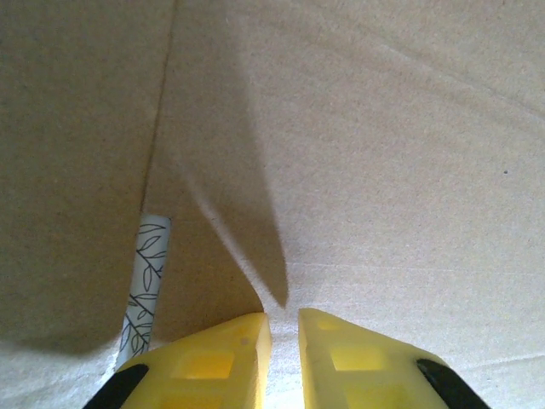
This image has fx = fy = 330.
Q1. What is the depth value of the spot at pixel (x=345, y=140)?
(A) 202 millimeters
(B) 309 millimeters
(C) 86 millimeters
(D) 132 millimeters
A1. C

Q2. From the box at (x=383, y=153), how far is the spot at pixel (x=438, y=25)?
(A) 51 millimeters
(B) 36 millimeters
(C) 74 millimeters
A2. B

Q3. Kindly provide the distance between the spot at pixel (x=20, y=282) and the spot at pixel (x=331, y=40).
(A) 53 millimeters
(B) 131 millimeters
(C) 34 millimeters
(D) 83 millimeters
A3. D

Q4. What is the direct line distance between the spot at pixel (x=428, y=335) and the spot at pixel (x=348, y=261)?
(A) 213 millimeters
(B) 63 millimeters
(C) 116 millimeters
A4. B

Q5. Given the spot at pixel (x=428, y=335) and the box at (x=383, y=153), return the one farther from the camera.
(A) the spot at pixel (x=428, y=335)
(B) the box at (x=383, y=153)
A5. A

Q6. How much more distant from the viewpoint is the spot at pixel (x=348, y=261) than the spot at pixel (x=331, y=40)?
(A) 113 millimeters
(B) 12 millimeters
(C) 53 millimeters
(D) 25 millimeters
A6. D

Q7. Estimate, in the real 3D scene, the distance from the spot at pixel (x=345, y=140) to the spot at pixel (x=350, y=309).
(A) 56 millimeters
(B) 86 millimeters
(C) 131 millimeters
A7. A

